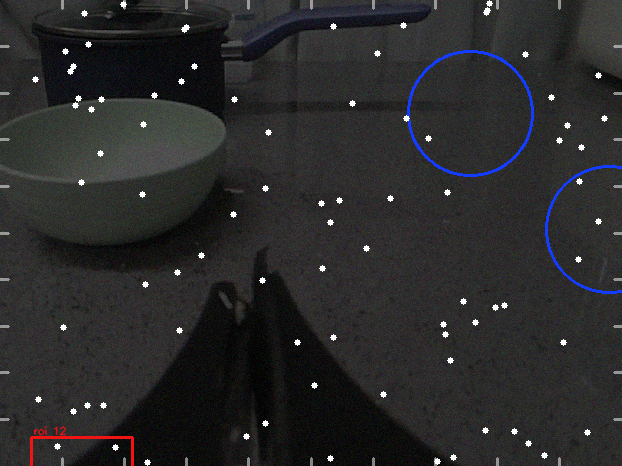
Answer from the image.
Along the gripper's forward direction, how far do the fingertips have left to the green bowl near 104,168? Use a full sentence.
Ignoring sideways offset, the green bowl near 104,168 is ahead of the fingertips along the gripper's pointing direction by 0.274 meters.
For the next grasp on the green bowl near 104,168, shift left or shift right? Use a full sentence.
Aligning the TCP with the green bowl near 104,168 requires a shift to the left.
